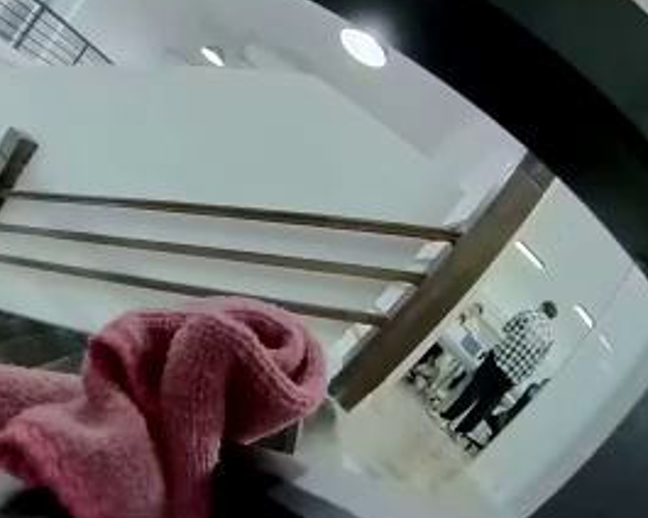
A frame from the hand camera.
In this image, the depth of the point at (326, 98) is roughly 5 ft.
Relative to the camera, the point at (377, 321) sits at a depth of 5 ft.
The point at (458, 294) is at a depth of 4 ft.
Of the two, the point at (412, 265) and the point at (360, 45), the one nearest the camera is the point at (412, 265).
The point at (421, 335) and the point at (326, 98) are 3 ft apart.
